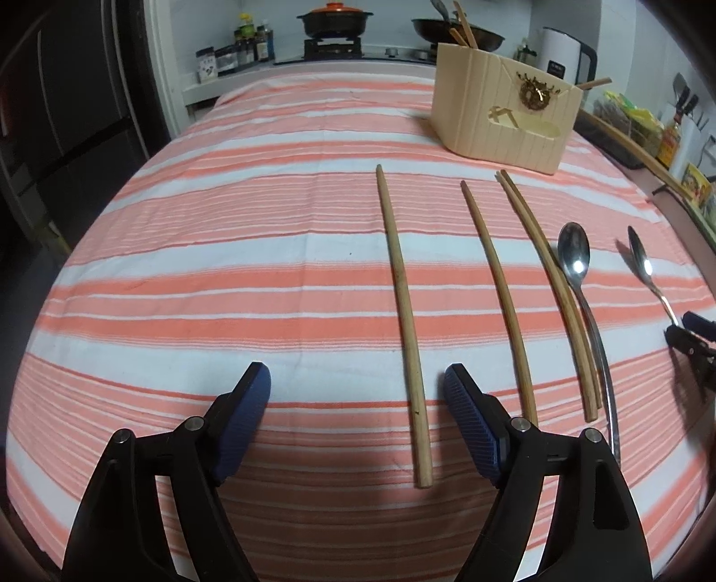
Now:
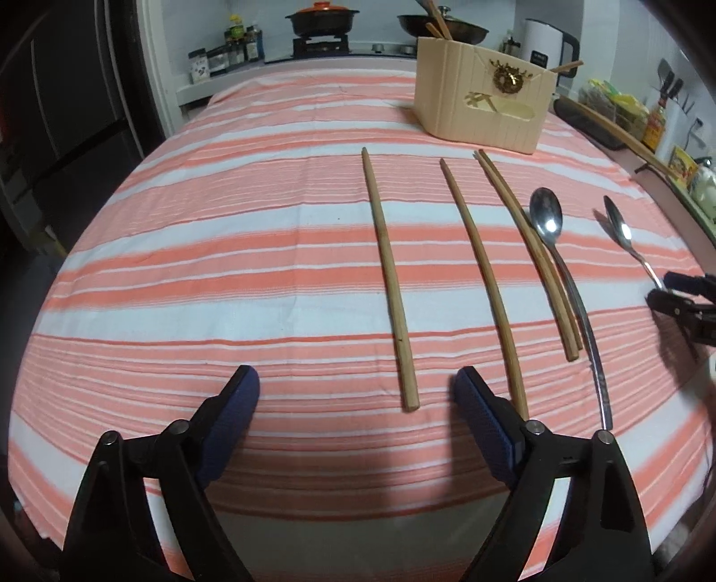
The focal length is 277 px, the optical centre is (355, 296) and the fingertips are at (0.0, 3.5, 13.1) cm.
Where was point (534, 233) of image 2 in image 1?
[560, 273]
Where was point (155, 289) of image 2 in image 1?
[146, 325]
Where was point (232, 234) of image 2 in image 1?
[231, 265]
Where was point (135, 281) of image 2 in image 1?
[126, 312]
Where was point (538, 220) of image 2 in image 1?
[565, 259]
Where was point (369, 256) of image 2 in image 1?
[384, 303]
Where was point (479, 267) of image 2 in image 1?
[504, 317]
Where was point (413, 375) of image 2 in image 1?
[428, 450]
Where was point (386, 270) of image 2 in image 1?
[403, 322]
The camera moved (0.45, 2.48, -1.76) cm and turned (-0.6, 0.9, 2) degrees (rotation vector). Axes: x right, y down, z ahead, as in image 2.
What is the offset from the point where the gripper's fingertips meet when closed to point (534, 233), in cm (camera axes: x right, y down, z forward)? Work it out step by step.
Same point in image 1: (560, 273)
Lens distortion: too large to triangulate
Depth ≈ 17.0 cm
Right of the camera ≈ 13.3 cm
Down from the camera ≈ -4.7 cm
Offset = (right, down, depth) − fingertips = (13.3, -4.7, 17.0) − (0.0, 3.5, 13.1) = (13.3, -8.2, 3.9) cm
Would closing now pinch that exact spot? no
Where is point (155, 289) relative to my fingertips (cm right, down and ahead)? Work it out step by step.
Same point in image 1: (146, 325)
Lens distortion: too large to triangulate
Depth ≈ 14.7 cm
Right of the camera ≈ -13.1 cm
Down from the camera ≈ -0.5 cm
Offset = (right, down, depth) − fingertips = (-13.1, -0.5, 14.7) − (0.0, 3.5, 13.1) = (-13.1, -4.0, 1.6) cm
Would closing now pinch that exact spot? no
